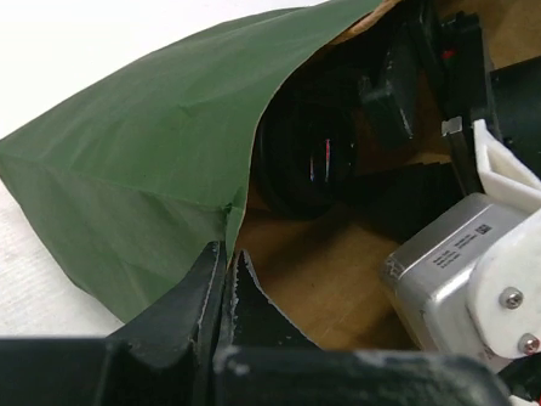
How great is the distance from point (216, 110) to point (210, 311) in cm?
7.6

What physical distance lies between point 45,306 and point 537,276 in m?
0.326

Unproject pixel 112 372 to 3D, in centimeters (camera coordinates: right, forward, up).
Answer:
(-1.2, 3.6, -1.3)

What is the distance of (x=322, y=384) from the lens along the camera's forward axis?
0.032 m

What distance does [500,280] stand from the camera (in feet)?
0.396

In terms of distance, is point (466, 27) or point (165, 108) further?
point (466, 27)

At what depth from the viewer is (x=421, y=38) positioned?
18.5 cm

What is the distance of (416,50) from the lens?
189 millimetres

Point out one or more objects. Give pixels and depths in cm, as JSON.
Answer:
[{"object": "desk", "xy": [41, 15], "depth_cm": 47.4}, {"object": "green bag", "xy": [138, 161], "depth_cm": 16.6}]

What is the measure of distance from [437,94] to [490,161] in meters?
0.062

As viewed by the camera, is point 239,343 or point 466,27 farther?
point 466,27

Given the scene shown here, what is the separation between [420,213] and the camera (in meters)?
0.232

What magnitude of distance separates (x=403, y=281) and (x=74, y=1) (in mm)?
494

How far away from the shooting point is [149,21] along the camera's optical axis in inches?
19.71

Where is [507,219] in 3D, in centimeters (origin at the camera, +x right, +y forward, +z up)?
(6.1, 12.6, -0.4)

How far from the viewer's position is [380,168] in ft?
0.904

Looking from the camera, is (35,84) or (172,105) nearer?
(172,105)

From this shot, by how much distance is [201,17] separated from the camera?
0.519 metres
